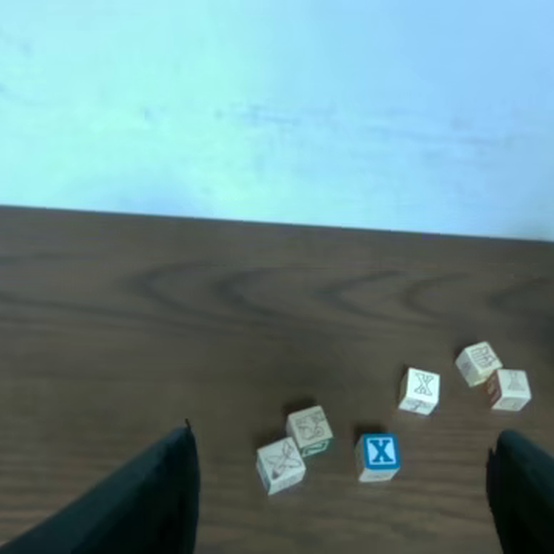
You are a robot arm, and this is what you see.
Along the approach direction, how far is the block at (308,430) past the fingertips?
24.7 cm or so.
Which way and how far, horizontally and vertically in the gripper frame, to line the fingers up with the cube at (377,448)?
To center the cube at (377,448) on the tool axis, the gripper moves 2.7 cm right and 24.1 cm down.
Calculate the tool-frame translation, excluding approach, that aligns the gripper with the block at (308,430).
The gripper should go 3.1 cm left and 22.5 cm down.
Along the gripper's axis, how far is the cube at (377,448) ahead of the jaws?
24.3 cm along the approach axis.
